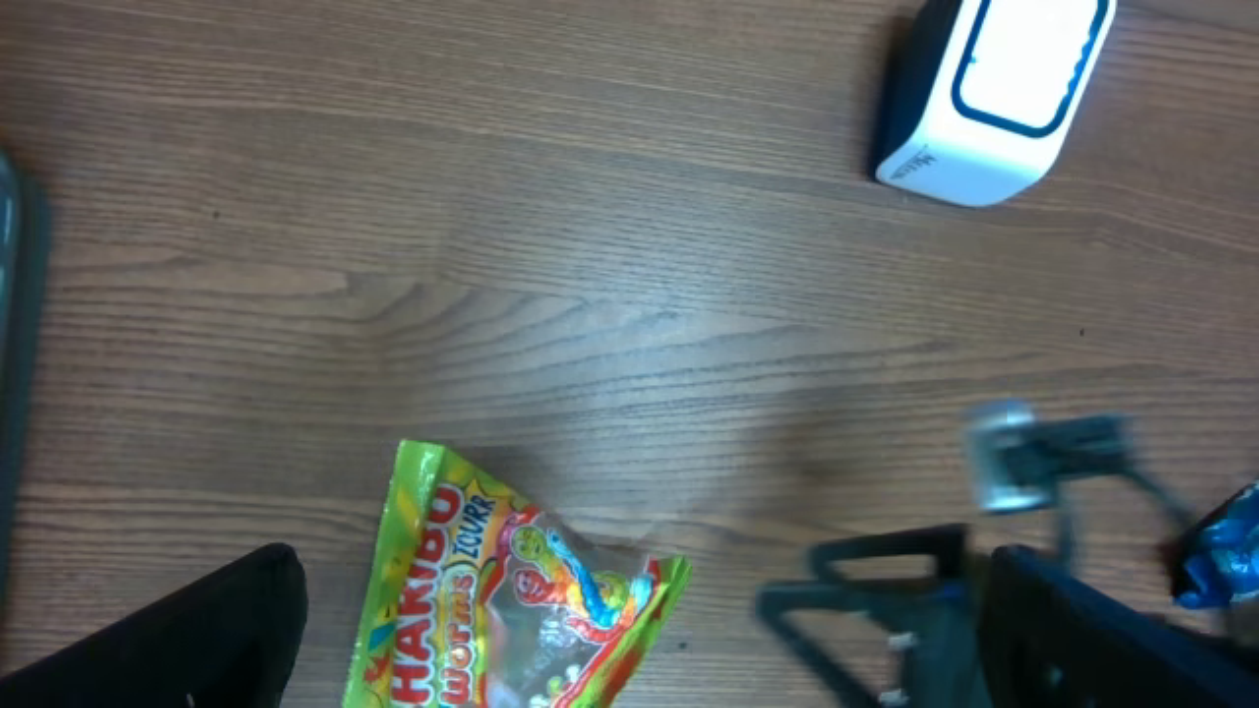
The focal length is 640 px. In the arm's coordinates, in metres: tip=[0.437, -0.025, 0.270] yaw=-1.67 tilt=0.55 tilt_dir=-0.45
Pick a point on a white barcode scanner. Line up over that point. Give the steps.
White barcode scanner: at (998, 58)
Spot straight below the gripper: (531, 442)
Offset right in the picture ≈ 0.242 m
Offset up in the picture ≈ 0.211 m
Picture right, in the arm's axes = (cos(yaw), sin(yaw)) = (cos(-1.67), sin(-1.67)) = (-0.099, -0.995)
Picture up, in the arm's axes = (-sin(yaw), cos(yaw)) = (0.995, -0.099)
Move = offset right × picture right + offset up × picture up = 0.242 × (-0.099, -0.995) + 0.211 × (0.995, -0.099) = (0.186, -0.262) m
Target = tip + move = (0.437, -0.025) + (0.186, -0.262) = (0.623, -0.287) m
Distance to move = √(0.186² + (-0.262)²) = 0.321 m
Lined up before the move (within 0.02 m)? 0.321 ≥ 0.02, so no
